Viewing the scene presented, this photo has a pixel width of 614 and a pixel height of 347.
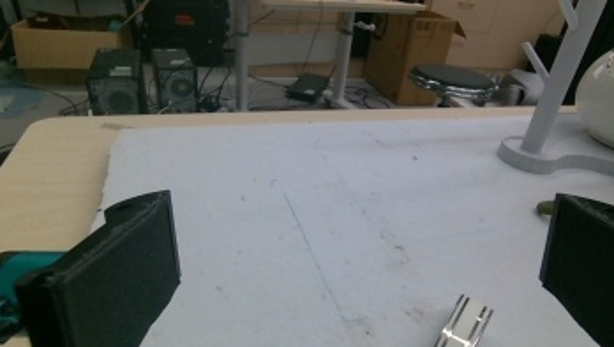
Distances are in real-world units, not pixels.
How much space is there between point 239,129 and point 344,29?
1.764m

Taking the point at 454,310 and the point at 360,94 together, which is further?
the point at 360,94

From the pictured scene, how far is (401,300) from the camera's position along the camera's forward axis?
220 mm

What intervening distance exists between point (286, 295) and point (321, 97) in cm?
216.0

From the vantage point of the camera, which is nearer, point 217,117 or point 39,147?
point 39,147

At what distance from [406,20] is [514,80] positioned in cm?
74.1

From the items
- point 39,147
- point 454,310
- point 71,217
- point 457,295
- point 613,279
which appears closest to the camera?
point 613,279

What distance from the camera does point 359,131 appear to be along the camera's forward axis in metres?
0.425

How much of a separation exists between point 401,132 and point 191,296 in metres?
0.302

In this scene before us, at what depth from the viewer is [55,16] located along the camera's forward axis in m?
2.319

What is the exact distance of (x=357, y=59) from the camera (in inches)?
107.97

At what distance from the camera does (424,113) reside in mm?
534

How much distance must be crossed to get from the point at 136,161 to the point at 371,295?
0.228m

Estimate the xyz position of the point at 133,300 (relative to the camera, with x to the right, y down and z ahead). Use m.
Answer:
(-0.033, 0.024, 0.072)

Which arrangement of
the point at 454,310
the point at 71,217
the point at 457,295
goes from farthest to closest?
the point at 71,217
the point at 457,295
the point at 454,310

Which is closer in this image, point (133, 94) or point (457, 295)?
point (457, 295)

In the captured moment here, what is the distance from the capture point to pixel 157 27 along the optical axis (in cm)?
249.1

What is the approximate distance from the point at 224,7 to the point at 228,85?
58.9cm

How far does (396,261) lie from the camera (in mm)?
248

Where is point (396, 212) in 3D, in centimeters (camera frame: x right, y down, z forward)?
(7.0, 3.0, 29.6)

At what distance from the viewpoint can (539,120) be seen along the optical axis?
372mm

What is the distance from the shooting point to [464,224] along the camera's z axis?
29.0 cm

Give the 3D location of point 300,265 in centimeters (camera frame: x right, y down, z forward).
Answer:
(-0.4, 5.8, 23.8)
